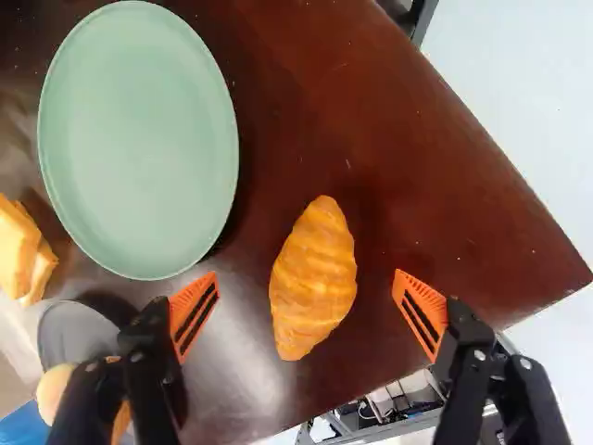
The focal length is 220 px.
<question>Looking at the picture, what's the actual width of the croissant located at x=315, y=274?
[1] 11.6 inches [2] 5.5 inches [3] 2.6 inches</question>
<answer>3</answer>
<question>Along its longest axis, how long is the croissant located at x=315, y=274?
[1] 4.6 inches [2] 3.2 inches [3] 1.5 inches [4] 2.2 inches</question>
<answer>1</answer>
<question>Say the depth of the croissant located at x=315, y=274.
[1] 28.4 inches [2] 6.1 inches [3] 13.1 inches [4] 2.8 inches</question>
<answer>2</answer>
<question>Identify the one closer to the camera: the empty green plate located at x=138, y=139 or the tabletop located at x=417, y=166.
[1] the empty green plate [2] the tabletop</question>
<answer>2</answer>
